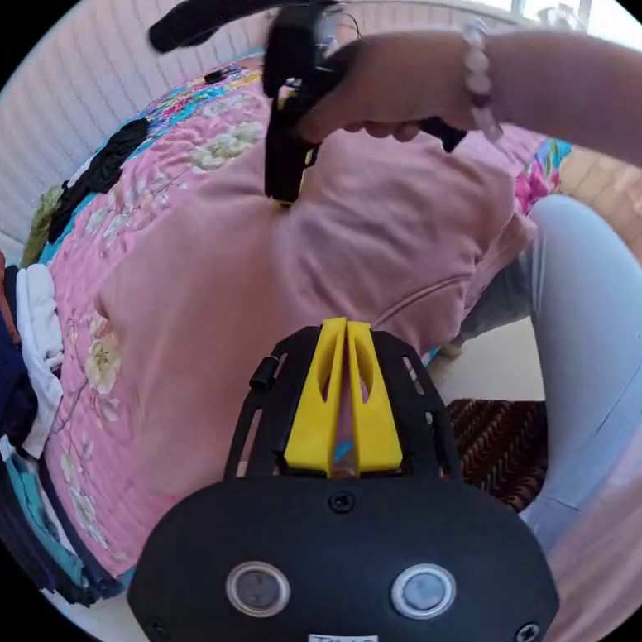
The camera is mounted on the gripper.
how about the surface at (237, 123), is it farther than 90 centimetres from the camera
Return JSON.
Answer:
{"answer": false}
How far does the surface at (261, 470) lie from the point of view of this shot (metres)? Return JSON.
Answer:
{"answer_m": 0.059}
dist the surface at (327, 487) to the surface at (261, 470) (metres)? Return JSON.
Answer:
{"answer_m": 0.021}
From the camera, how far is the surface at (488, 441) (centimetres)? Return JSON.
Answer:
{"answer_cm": 31.1}
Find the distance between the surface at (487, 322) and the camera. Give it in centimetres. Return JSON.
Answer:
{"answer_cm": 44.5}
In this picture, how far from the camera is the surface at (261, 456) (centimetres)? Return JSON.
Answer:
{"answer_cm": 6.2}
